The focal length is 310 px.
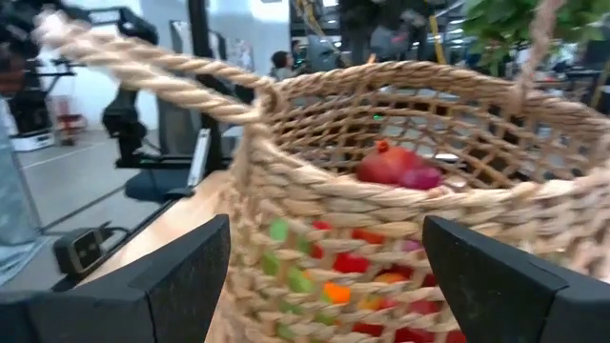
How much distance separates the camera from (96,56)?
0.13 metres

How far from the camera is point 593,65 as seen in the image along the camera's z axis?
3992 millimetres

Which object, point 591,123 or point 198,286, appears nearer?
point 198,286

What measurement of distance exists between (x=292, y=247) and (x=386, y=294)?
0.05 m

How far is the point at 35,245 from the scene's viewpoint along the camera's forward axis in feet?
6.57

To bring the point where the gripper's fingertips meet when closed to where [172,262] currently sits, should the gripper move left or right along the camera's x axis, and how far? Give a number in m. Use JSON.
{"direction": "left", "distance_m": 0.039}

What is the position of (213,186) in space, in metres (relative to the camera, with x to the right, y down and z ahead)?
(-0.201, 0.028, 0.697)

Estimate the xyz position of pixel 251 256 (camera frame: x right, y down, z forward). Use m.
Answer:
(-0.032, 0.051, 0.192)

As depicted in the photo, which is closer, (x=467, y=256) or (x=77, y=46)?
(x=467, y=256)

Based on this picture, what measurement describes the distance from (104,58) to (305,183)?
0.10 metres

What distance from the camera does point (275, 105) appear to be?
285 millimetres

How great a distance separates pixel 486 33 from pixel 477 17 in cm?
3.3

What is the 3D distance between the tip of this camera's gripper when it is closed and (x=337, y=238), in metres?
0.04

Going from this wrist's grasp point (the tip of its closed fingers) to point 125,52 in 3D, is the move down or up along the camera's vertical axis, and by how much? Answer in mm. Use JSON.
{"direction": "up", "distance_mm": 74}

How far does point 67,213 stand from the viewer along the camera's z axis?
2412mm

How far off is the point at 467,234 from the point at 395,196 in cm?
4.7

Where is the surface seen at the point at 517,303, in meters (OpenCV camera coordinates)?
(0.048, 0.029, 0.068)

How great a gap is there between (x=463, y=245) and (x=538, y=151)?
10.97 inches

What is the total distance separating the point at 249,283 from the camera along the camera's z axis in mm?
199

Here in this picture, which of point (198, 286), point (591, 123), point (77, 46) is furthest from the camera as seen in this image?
point (591, 123)

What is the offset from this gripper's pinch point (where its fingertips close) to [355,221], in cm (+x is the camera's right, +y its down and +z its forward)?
(1.4, 0.3, 3.2)

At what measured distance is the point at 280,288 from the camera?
7.11 inches

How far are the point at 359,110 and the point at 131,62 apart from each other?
28.6 centimetres

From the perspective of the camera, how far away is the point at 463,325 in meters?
0.09

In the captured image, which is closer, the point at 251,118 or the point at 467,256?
the point at 467,256

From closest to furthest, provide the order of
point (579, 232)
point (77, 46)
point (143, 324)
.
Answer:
point (143, 324) → point (77, 46) → point (579, 232)

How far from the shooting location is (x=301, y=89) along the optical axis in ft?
1.00
